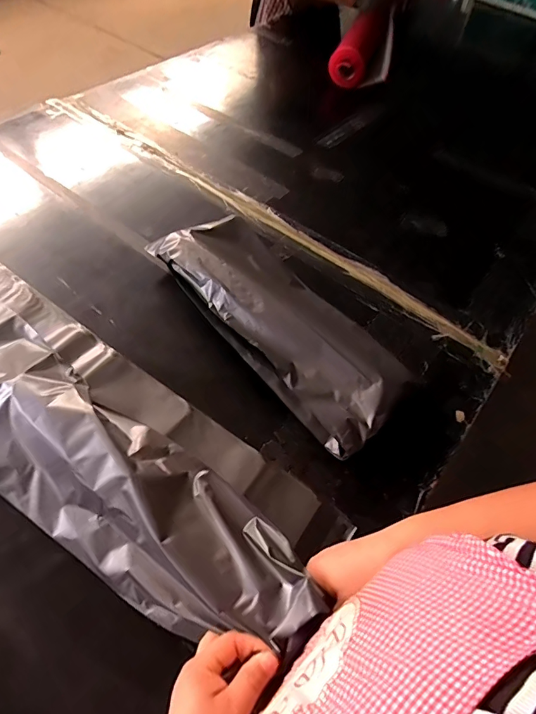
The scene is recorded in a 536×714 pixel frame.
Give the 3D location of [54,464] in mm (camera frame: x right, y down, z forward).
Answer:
(-251, 126, 502)

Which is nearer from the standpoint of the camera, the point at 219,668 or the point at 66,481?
the point at 219,668

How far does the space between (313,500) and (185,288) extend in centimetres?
37.1

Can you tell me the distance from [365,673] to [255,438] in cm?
35.4

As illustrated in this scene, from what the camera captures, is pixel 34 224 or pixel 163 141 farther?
pixel 163 141

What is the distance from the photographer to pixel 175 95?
43.63 inches

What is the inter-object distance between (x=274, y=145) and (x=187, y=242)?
45.8 centimetres

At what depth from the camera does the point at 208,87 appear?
1117 millimetres

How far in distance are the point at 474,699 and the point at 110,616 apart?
0.383 metres

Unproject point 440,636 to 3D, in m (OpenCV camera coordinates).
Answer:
(0.097, 0.158, 0.242)

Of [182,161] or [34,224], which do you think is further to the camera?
[182,161]

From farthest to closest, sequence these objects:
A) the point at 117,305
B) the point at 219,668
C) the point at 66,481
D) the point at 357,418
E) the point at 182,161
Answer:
the point at 182,161
the point at 117,305
the point at 357,418
the point at 66,481
the point at 219,668

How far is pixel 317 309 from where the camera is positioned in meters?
0.674

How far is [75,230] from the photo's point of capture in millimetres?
781

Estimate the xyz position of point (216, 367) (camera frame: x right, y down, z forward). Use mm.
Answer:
(-79, 16, 657)

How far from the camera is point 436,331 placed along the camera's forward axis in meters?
0.708

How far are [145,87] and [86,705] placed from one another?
4.158ft

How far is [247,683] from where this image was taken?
35.4cm

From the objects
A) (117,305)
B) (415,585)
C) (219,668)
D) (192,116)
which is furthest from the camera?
(192,116)

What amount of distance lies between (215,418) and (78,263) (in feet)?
1.257

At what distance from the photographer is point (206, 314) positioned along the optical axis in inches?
25.63

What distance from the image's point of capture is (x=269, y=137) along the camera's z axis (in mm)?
1012

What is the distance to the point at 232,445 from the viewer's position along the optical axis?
566 mm
